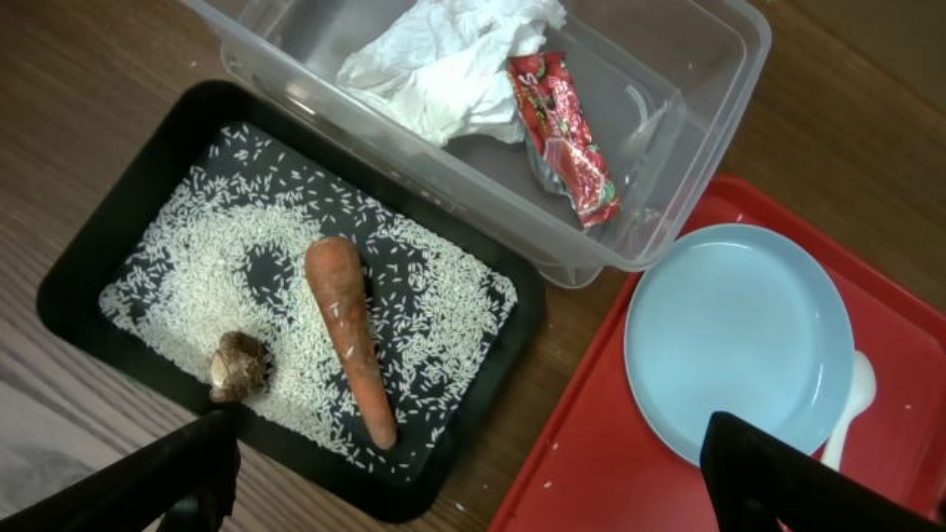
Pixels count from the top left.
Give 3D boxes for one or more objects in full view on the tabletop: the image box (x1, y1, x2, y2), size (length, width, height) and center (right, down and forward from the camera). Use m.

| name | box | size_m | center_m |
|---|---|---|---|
| black tray | [37, 81, 544, 522] | [0.278, 0.197, 0.037] | [-0.107, 0.025, 0.320] |

